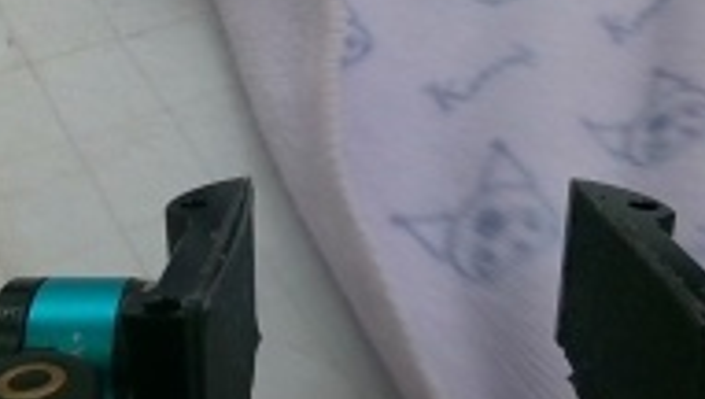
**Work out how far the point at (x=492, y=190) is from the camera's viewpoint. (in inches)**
Maybe 6.2 in.

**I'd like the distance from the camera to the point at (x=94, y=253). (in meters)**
It's about 0.137 m away.

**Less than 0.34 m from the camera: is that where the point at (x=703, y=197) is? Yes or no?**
Yes.

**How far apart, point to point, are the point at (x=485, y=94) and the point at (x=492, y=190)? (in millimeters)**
I'd say 29 mm.

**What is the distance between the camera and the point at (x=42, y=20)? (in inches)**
The depth is 6.7 in.

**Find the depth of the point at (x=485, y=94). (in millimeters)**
176 mm.

